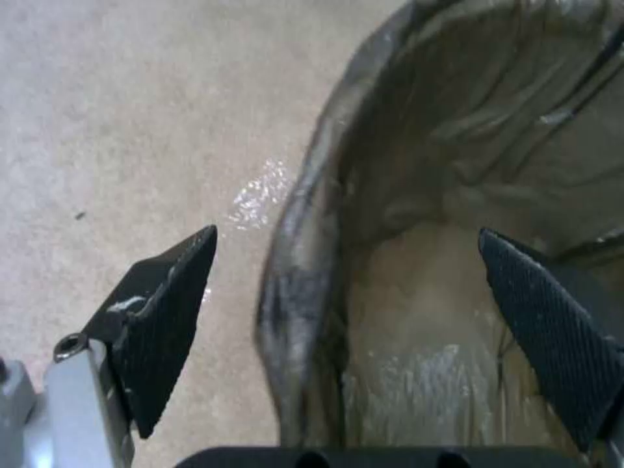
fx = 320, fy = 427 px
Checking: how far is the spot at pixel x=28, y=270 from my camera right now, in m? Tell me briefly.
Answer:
It's about 0.327 metres away.
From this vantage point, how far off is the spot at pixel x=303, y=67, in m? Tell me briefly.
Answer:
About 0.443 metres from the camera.
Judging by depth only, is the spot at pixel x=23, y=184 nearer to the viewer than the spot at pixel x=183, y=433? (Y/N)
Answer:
N
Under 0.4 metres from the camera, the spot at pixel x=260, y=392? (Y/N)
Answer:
Y
